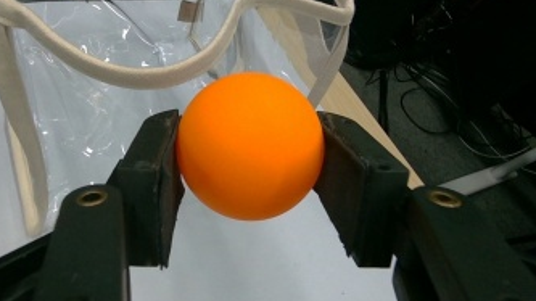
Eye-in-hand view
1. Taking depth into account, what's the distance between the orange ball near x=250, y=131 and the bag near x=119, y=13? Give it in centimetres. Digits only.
37.1
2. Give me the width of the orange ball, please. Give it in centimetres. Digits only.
3.8
